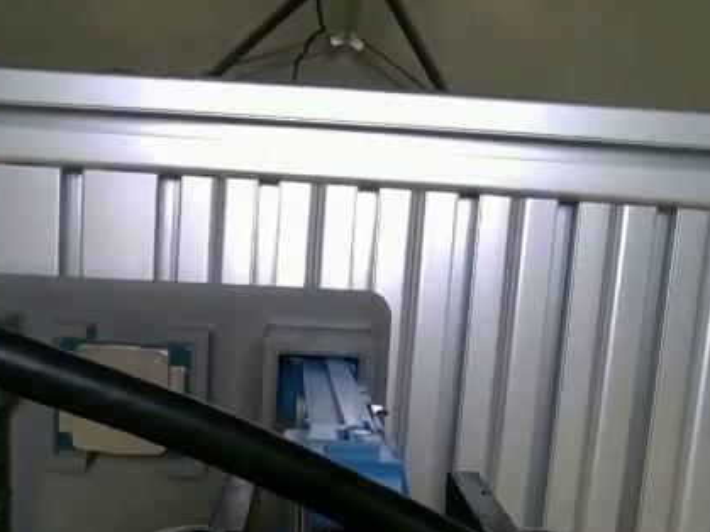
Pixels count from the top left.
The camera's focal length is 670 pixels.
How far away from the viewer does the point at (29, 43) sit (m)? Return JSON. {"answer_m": 1.087}
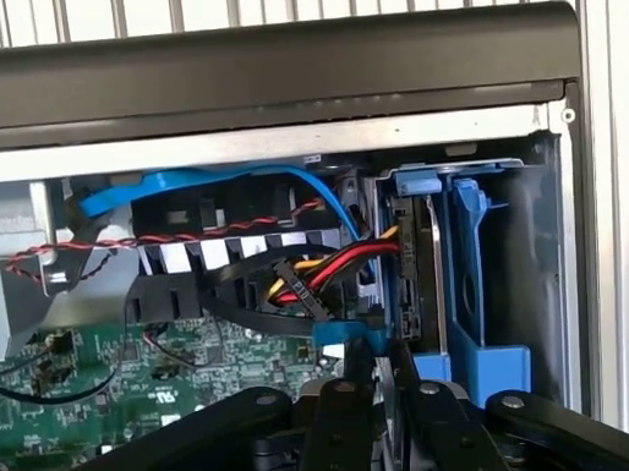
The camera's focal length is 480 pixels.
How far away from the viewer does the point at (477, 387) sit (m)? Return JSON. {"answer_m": 0.197}
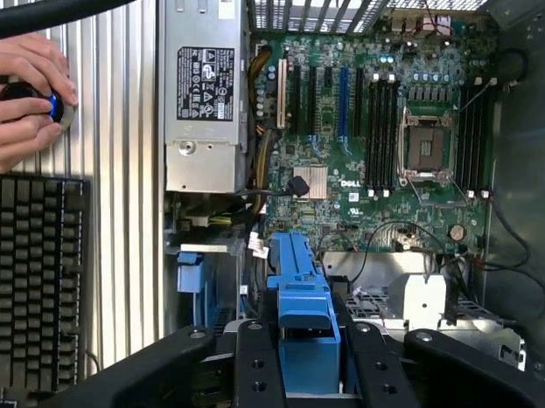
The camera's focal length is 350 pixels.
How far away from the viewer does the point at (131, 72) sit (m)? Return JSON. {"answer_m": 0.471}
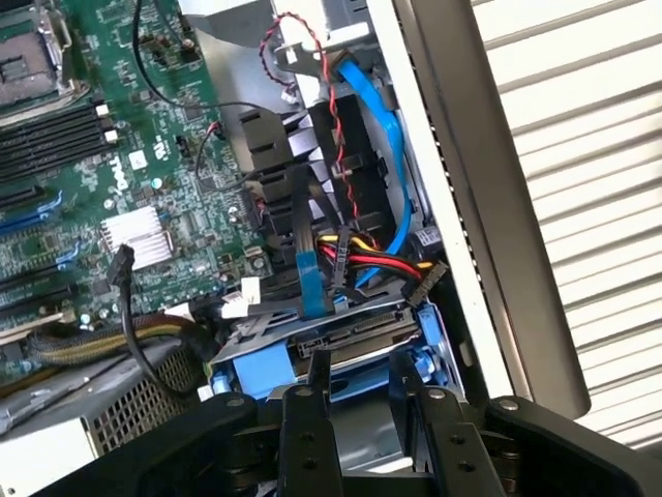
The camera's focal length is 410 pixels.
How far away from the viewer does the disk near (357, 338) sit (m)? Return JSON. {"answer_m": 0.203}
